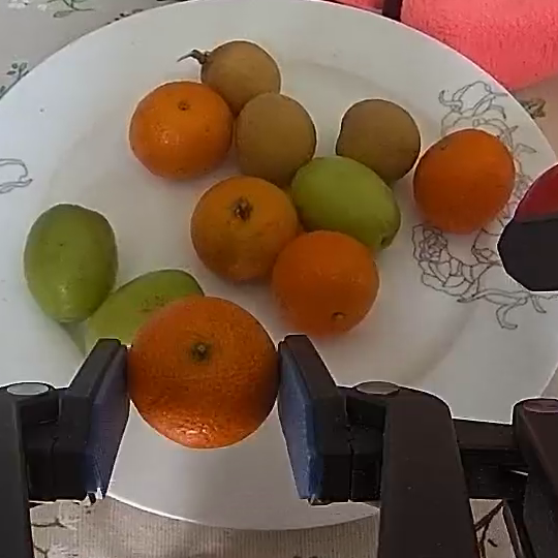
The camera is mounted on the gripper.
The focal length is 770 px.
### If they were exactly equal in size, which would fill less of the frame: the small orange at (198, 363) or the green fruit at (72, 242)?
The green fruit.

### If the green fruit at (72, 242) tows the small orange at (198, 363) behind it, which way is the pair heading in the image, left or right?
Left.

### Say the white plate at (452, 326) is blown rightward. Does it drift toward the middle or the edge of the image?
The edge.

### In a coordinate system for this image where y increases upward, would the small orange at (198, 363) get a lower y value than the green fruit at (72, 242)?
Yes.

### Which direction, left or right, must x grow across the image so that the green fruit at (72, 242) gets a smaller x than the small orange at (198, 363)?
Right.

